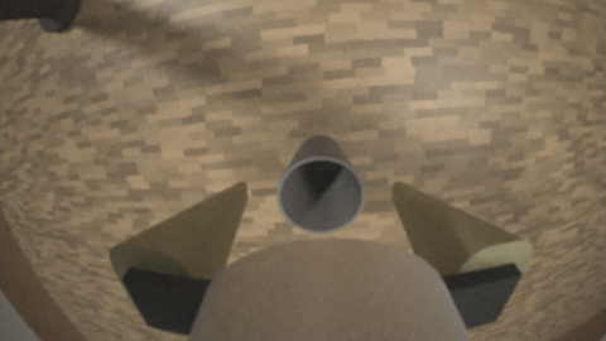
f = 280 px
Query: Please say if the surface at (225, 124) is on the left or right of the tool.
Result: left
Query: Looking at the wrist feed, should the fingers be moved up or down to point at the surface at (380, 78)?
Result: up
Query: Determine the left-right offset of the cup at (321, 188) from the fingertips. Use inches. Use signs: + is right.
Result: +0.2
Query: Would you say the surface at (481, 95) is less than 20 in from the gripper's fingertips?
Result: Yes
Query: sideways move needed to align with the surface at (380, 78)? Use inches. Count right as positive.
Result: +2.6
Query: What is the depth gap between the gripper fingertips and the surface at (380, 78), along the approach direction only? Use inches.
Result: 7.0
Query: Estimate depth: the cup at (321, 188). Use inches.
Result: 11.5
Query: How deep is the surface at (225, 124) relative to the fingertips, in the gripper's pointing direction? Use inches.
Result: 7.1
